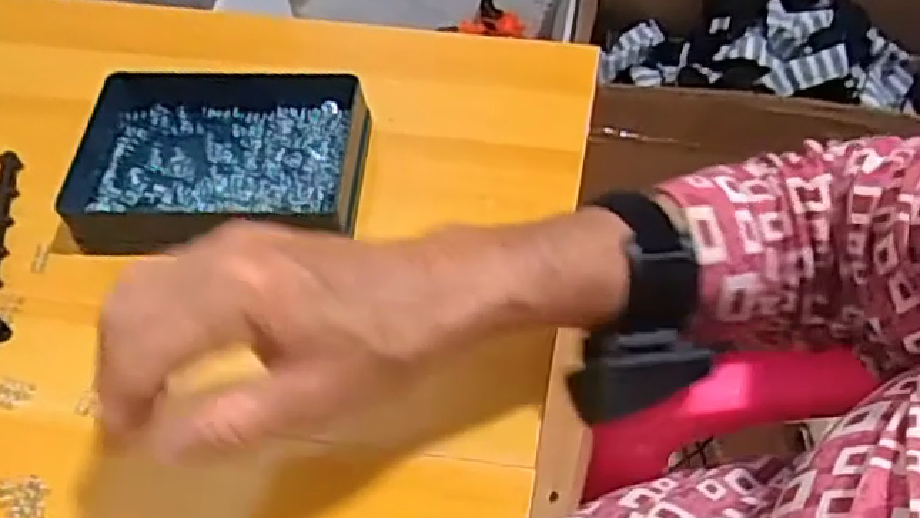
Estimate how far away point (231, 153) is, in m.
0.464
